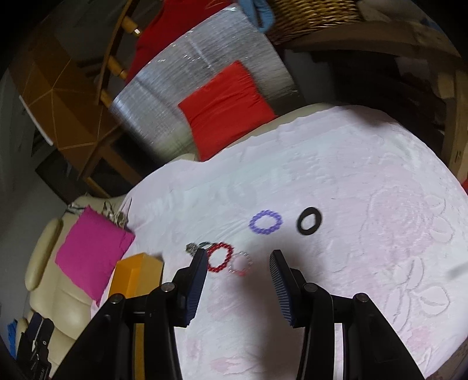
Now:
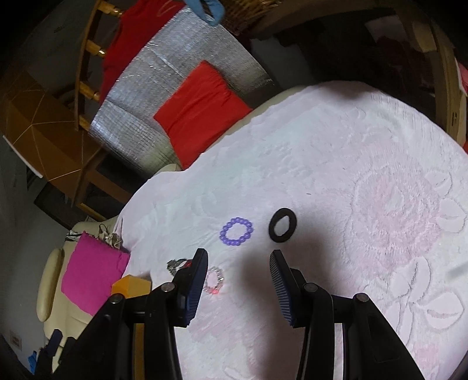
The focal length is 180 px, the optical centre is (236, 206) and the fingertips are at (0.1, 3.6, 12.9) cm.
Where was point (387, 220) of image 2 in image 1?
[393, 227]
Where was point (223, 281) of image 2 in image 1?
[252, 264]
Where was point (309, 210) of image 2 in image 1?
[332, 212]
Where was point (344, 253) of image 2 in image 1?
[360, 247]
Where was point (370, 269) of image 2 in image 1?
[379, 261]
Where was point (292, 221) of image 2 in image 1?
[318, 218]
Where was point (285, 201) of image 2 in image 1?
[313, 202]
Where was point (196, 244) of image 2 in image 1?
[221, 230]
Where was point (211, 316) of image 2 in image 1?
[235, 297]
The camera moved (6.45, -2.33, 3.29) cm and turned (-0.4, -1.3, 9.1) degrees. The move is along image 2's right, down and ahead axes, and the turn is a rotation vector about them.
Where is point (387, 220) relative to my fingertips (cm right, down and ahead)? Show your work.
In image 1: (393, 227)
Lens distortion: too large to triangulate
Depth by eye ~ 14.4 cm
Right of the camera ~ 16.4 cm
Down from the camera ~ 1.6 cm
From the fingertips = (right, down, depth) - fingertips = (16.4, 1.6, 14.4) - (0.1, 3.6, 12.9) = (16.3, -2.0, 1.5) cm
Between the fingers? no
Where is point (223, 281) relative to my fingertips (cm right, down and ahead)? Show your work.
In image 1: (252, 264)
Lens distortion: small
With the camera's turn undone = (252, 264) rotated by (0.4, 1.3, -9.1) degrees = (265, 259)
Disparity in x = 265 - 223 = 42 px
Pixels from centre = 265 - 236 = 29 px
Depth = (focal length * move right - pixels from centre * move ahead) / disparity = (180 * 6.45 - 29 * 3.29) / 42 = (1161 - 95.41) / 42 = 1065.59 / 42 = 25.4 cm
Right of the camera ~ -2.0 cm
Down from the camera ~ 11.4 cm
From the fingertips = (right, down, depth) - fingertips = (-2.0, 11.4, 25.4) - (0.1, 3.6, 12.9) = (-2.1, 7.8, 12.5) cm
Between the fingers? no
